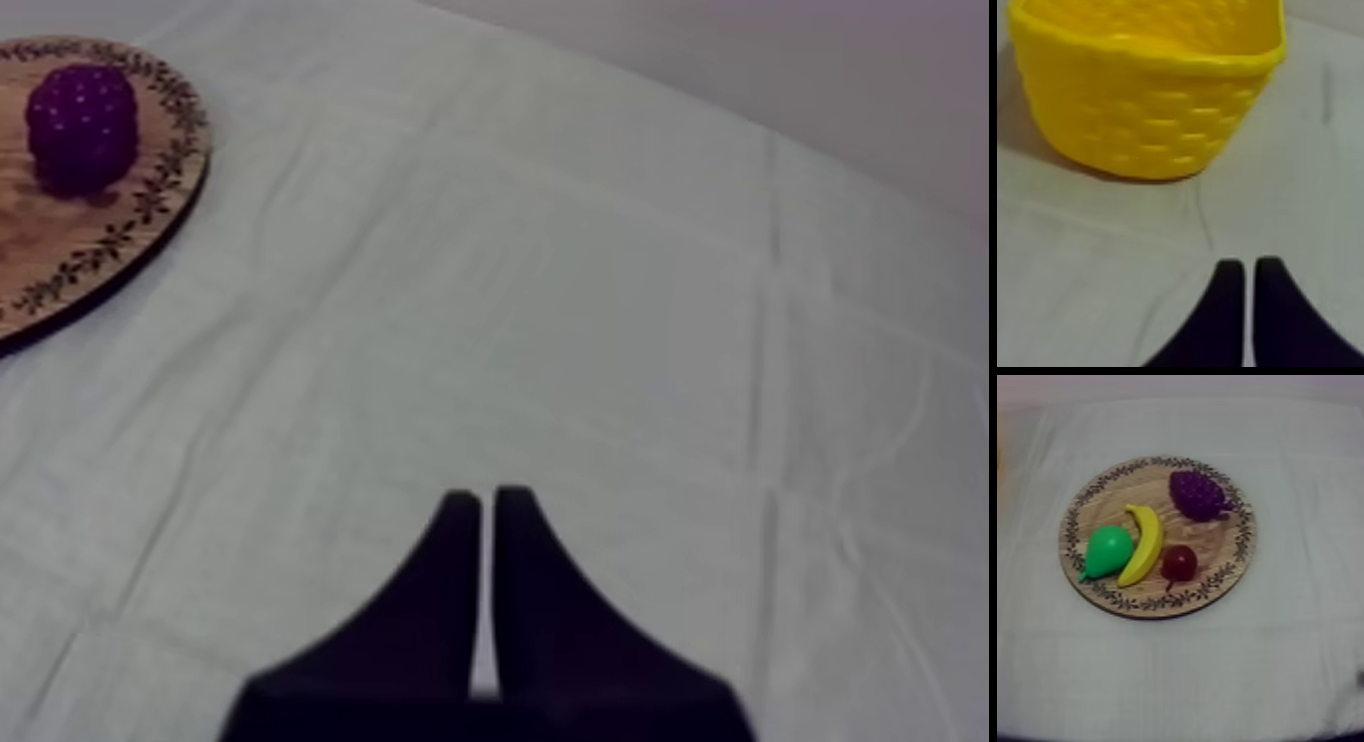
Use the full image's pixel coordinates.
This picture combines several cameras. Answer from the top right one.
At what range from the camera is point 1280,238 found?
1.251 feet

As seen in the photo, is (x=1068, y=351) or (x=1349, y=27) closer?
(x=1068, y=351)

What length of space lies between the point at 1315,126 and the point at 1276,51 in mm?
167

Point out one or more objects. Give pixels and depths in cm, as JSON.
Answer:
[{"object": "yellow basket", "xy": [1145, 52], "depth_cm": 30.8}]

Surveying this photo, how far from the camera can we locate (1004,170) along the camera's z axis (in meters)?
0.387

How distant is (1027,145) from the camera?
411mm

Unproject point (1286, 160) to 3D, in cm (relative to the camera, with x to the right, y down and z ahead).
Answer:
(8.7, -1.9, 44.5)

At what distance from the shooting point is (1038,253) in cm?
33.8

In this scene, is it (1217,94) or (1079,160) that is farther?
(1079,160)

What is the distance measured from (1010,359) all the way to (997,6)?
0.424 meters

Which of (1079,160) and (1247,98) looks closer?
(1247,98)

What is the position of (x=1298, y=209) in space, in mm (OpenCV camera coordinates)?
(89, 19, 405)

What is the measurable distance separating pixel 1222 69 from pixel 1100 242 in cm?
13.6

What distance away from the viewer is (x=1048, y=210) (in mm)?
366

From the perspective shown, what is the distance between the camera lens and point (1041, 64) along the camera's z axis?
13.08 inches

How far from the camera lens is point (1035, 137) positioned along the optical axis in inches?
16.43

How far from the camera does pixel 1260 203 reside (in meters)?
0.405

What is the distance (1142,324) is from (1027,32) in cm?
19.0
